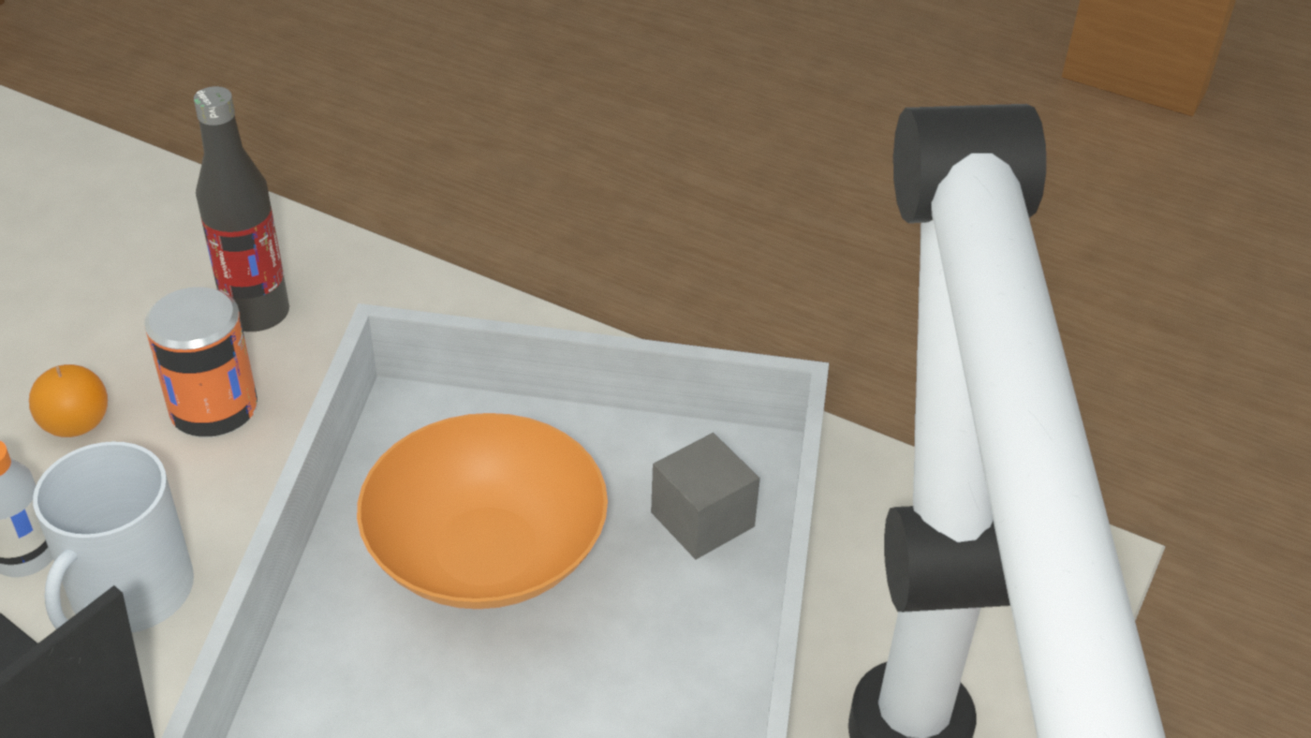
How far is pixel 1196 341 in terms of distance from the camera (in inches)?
98.43

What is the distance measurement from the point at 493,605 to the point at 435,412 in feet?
0.83

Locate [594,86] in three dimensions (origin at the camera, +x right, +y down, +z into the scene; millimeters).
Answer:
(-118, -545, 2984)

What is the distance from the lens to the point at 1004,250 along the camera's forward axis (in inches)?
31.99

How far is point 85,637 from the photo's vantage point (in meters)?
0.93

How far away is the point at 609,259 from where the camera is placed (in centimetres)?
261.0

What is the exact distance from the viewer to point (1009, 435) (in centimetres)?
73.4

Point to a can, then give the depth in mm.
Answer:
(201,361), 1235 mm

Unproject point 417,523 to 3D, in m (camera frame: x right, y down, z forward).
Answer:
(-0.188, 0.121, 1.220)

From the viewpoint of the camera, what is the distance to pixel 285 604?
1.17 meters

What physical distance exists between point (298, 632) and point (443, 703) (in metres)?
0.13

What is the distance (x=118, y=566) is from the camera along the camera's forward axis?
3.615ft

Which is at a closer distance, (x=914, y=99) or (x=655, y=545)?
(x=655, y=545)

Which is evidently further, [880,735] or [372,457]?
[372,457]

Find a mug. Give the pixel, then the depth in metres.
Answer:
(122, 553), 1.096 metres

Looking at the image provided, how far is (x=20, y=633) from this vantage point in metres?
1.14

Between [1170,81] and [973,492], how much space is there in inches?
88.24

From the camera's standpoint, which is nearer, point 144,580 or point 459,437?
point 144,580

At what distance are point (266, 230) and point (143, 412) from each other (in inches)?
7.34
